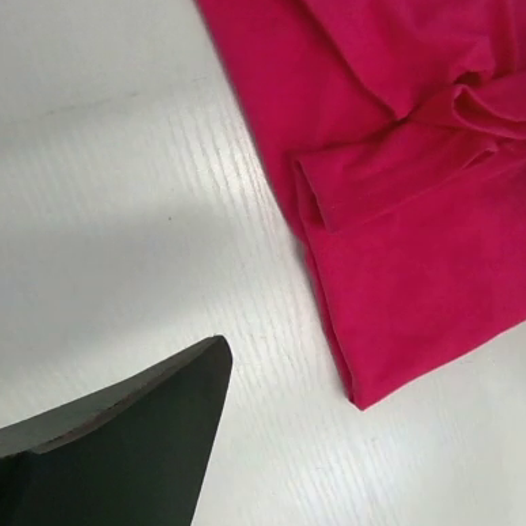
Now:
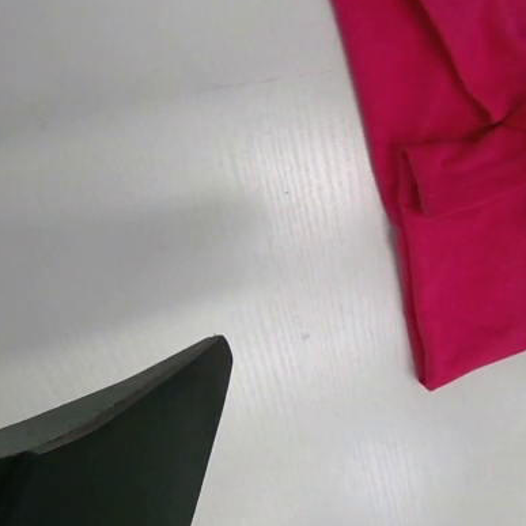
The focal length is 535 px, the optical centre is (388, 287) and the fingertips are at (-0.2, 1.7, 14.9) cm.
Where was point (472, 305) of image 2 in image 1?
[397, 316]
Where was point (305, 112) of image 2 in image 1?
[179, 127]
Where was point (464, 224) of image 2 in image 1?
[377, 233]
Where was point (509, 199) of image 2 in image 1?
[422, 201]
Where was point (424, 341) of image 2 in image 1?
[348, 360]
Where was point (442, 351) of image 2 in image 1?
[370, 368]
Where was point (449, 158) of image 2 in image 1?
[350, 163]
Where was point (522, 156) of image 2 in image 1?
[432, 155]
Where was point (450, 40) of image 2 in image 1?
[337, 33]
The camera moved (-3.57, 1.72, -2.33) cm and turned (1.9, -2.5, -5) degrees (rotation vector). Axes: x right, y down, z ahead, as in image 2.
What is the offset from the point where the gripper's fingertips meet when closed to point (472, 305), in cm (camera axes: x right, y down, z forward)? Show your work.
In image 1: (397, 316)
Lens distortion: small
Without the rotation = (397, 316) rotated by (-1.9, 2.5, 5) degrees = (417, 336)
Parallax in x = 417 - 472 = -55 px
Pixels from centre = 417 - 388 = 29 px
Depth = (focal length * move right - pixels from centre * move ahead) / parallax = (535 * (-3.57) - 29 * (-2.33)) / (-55) = (-1909.95 - (-67.57)) / (-55) = -1842.38 / (-55) = 33.5 cm
Right of the camera = (x - centre x) * depth / focal length = (472 - 388) * 33.5 / 535 = 5.3 cm
Down from the camera = (y - centre y) * depth / focal length = (305 - 287) * 33.5 / 535 = 1.1 cm
Offset = (right, down, depth) - fingertips = (5.3, 1.1, 33.5) - (-0.2, 1.7, 14.9) = (5.5, -0.6, 18.6) cm
Between the fingers? no
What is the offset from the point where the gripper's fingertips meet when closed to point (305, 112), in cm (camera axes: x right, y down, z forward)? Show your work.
In image 1: (179, 127)
Lens distortion: small
Without the rotation = (179, 127) rotated by (-1.9, 2.5, 5) degrees = (221, 132)
Parallax in x = 221 - 305 = -84 px
Pixels from centre = 221 - 388 = -167 px
Depth = (focal length * move right - pixels from centre * move ahead) / parallax = (535 * (-3.57) - (-167) * (-2.33)) / (-84) = (-1909.95 - 389.11) / (-84) = -2299.06 / (-84) = 27.4 cm
Right of the camera = (x - centre x) * depth / focal length = (305 - 388) * 27.4 / 535 = -4.3 cm
Down from the camera = (y - centre y) * depth / focal length = (112 - 287) * 27.4 / 535 = -9.0 cm
Offset = (right, down, depth) - fingertips = (-4.3, -9.0, 27.4) - (-0.2, 1.7, 14.9) = (-4.1, -10.7, 12.5) cm
Between the fingers? no
